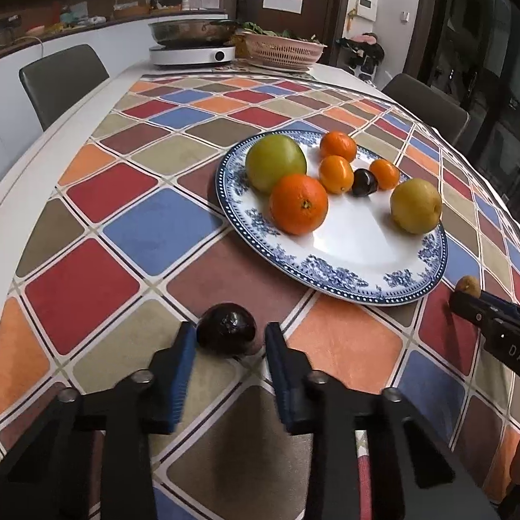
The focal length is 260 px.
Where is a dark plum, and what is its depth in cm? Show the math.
Location: (227, 329)
Edge pixels: (198, 321), (255, 336)
Size in pixels = √((255 − 198)² + (336 − 321)²) = 59 px
True size ≈ 2.8 cm
Depth = focal length × true size / size in pixels = 260 × 2.8 / 59 = 12.3 cm
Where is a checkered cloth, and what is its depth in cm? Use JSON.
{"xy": [148, 226], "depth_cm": 17.8}
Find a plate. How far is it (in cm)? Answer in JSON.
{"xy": [336, 273], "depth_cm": 14.9}
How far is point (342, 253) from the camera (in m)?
0.168
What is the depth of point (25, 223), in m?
0.177
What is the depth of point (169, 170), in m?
0.221
